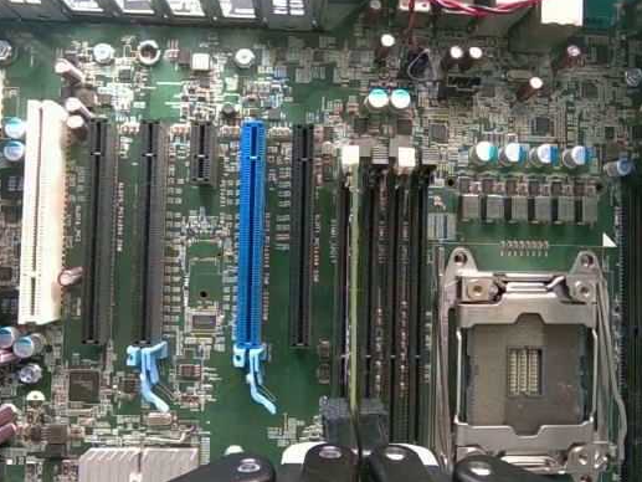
The distance between the lens and the processor socket @ column 528, row 369 is 8 in.
Looking through the camera, pixel column 15, row 292 is about 8 in away.
Along the camera's viewing axis, pixel column 145, row 40 is 8 in out.
Pixel column 370, row 349 is at a depth of 8 in.
In the real scene, pixel column 45, row 394 and the processor socket @ column 528, row 369 are separated by 8 in, point to point.
The distance between the camera and pixel column 124, row 153 comes out to 8 in.
Pixel column 388, row 169 lies at roughly 8 in from the camera.
Measured from the camera, pixel column 21, row 226 is 8 in away.
